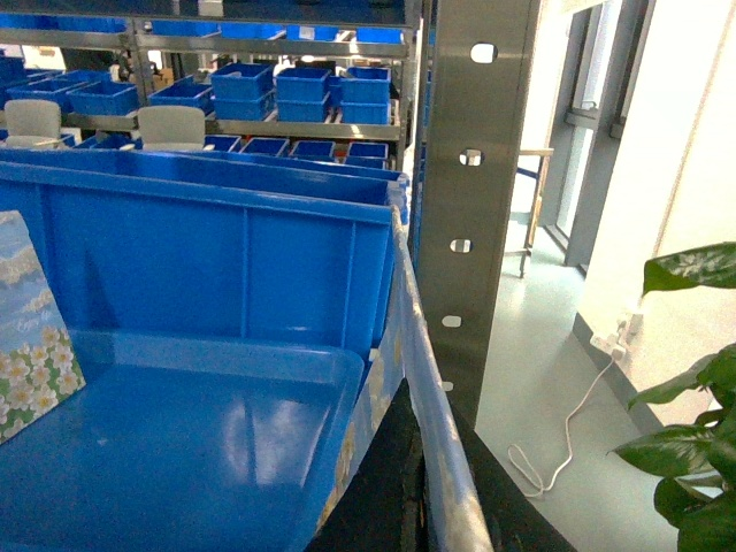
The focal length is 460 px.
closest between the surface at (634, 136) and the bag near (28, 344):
the bag near (28, 344)
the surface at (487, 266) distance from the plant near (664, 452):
873 mm
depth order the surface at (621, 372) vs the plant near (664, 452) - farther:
the surface at (621, 372)
